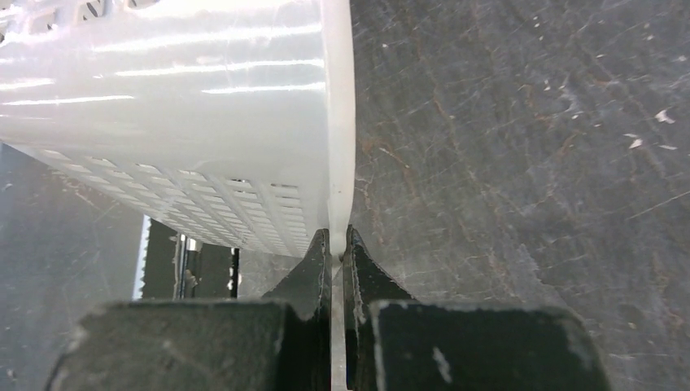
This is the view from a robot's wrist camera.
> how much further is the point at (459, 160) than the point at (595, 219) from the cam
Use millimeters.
46mm
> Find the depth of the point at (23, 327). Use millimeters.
419mm
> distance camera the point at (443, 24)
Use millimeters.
326mm
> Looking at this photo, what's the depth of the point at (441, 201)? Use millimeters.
282mm
